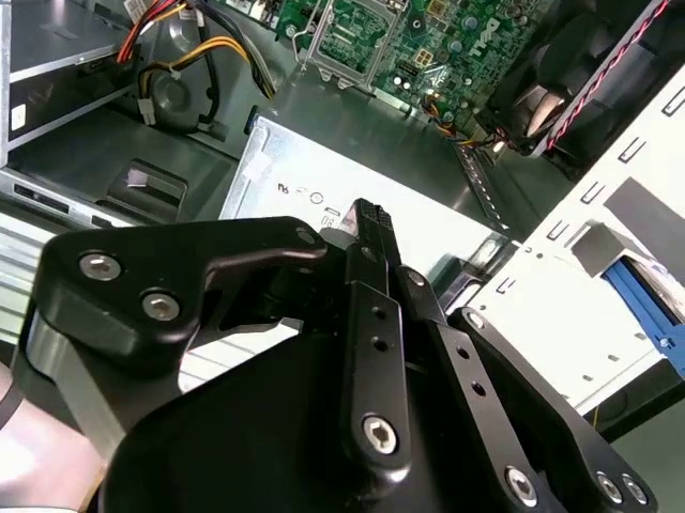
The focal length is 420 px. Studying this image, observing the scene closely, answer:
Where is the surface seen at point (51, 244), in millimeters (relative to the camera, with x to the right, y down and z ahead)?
(-50, -2, 72)

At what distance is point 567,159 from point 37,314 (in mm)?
204

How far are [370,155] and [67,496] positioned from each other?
0.420 m

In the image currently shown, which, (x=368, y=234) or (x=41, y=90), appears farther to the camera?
(x=41, y=90)

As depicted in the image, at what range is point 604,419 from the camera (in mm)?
1787

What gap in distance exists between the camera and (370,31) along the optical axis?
0.289m

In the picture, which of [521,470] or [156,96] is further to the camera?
[156,96]

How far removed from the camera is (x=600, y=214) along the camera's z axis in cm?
37.6

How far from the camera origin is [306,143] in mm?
197

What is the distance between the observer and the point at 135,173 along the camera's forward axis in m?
0.213

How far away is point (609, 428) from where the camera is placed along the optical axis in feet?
5.959

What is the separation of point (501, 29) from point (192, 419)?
31.5cm

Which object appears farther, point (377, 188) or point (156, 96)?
point (156, 96)

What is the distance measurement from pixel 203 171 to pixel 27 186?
0.428 feet

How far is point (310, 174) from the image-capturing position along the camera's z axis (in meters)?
0.205

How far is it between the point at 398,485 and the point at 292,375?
0.026 m

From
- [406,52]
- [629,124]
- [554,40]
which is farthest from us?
[406,52]

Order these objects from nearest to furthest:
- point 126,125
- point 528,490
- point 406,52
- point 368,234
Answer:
point 528,490 < point 368,234 < point 406,52 < point 126,125

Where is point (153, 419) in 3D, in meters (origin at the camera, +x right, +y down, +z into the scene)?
(-0.027, 0.023, 0.060)

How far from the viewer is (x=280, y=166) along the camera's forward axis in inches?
8.00

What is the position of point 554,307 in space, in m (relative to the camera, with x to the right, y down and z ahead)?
(0.226, 0.056, 0.444)

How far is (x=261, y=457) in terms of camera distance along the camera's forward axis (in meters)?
0.061

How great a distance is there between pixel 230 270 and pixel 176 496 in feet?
0.160
